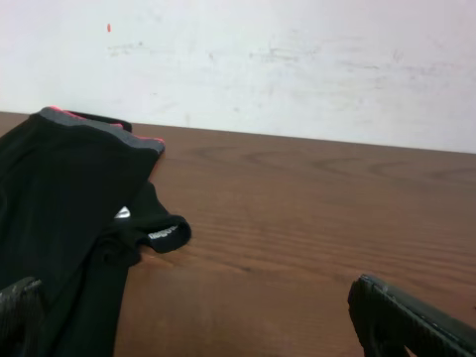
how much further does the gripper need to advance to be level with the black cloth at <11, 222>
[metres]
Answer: 0.191 m
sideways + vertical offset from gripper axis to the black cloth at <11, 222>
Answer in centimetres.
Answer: 18.5 cm left and 10.4 cm down
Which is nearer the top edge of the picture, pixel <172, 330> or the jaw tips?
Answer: the jaw tips
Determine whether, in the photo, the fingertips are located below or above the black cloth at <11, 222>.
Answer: below
